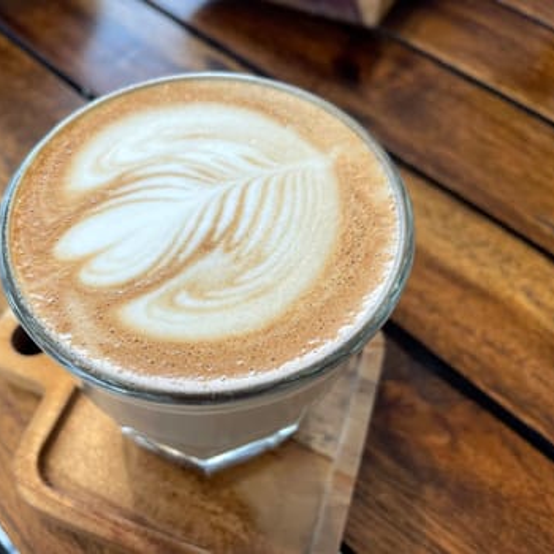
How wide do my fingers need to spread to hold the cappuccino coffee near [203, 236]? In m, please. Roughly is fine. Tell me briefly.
roughly 0.08 meters
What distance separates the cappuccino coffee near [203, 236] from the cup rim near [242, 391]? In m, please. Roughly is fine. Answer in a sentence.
It comes to 0.04 meters.
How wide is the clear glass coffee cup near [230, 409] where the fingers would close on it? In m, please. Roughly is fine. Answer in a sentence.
It's about 0.08 meters across.
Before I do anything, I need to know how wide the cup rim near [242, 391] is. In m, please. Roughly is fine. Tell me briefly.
The cup rim near [242, 391]: about 0.08 meters.
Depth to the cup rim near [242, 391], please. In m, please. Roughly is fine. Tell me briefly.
Depth: 0.18 meters.
